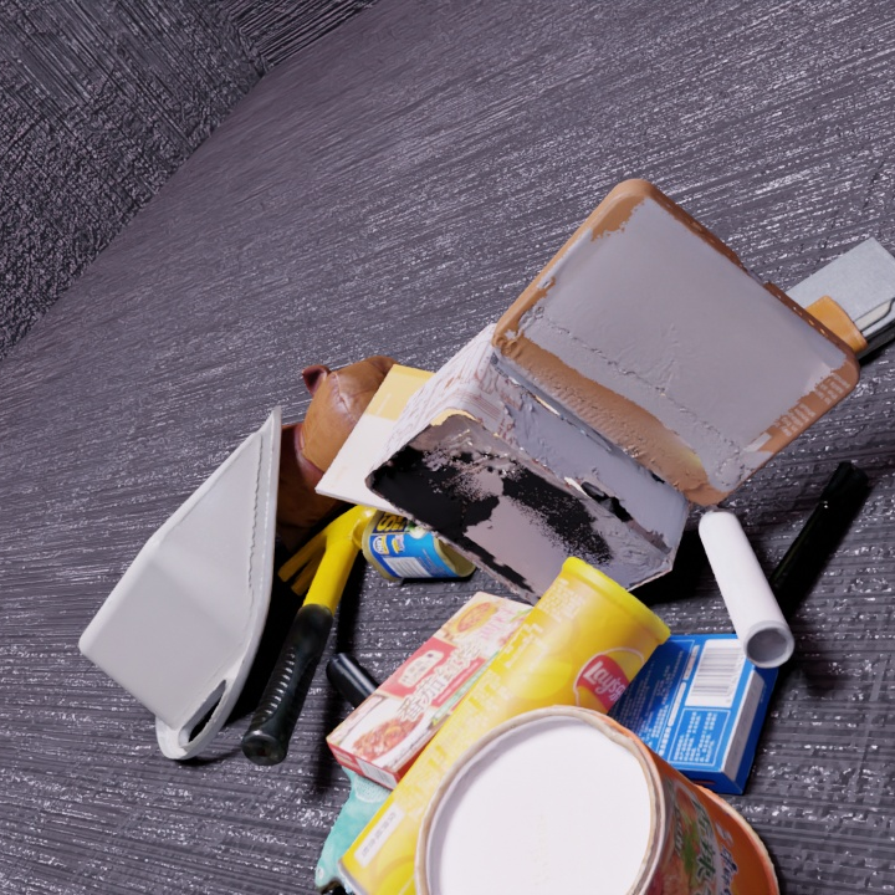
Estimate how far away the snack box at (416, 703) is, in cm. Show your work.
Edges: (491, 594), (352, 771)
Actual size ≈ 14.6 cm
Apparent size = √((491 − 352)² + (771 − 594)²) = 225 px
Focal length ≈ 1140 px
Distance = focal length × actual size / apparent size = 1140 × 14.6 / 225 = 74.0 cm
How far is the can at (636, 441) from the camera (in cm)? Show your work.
Edges: (566, 391), (720, 502)
Actual size ≈ 13.3 cm
Apparent size = √((720 − 566)² + (502 − 391)²) = 190 px
Distance = focal length × actual size / apparent size = 1140 × 13.3 / 190 = 79.8 cm
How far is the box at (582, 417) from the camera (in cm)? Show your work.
Edges: (747, 267), (466, 554)
Actual size ≈ 24.1 cm
Apparent size = √((747 − 466)² + (554 − 267)²) = 402 px
Distance = focal length × actual size / apparent size = 1140 × 24.1 / 402 = 68.3 cm
